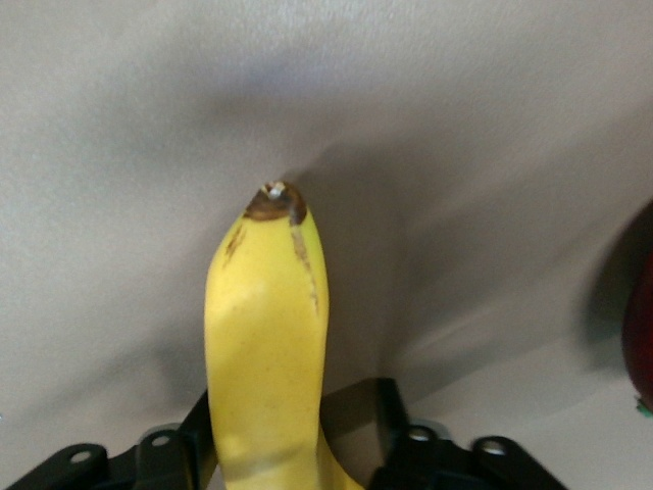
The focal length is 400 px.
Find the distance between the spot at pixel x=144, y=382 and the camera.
14.7 cm.
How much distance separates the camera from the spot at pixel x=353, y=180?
12.0 cm.
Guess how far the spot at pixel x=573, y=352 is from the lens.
15.0 cm.
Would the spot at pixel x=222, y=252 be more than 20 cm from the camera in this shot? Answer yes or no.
No.
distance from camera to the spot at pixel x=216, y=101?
10.9 cm.
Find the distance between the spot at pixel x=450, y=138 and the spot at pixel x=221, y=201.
7.1 cm.
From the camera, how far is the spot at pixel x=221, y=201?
12.1 cm.
